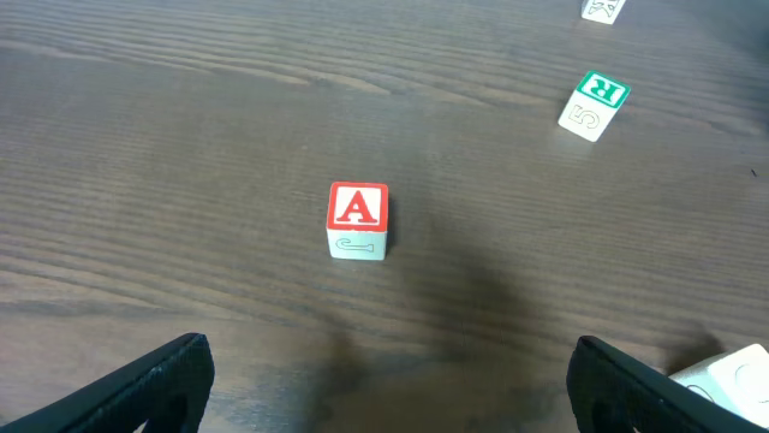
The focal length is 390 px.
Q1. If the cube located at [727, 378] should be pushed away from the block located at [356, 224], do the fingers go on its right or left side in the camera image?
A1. left

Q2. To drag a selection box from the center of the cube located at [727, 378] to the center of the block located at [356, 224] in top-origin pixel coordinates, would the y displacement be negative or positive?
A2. negative

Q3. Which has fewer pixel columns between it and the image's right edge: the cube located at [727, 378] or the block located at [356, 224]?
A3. the cube

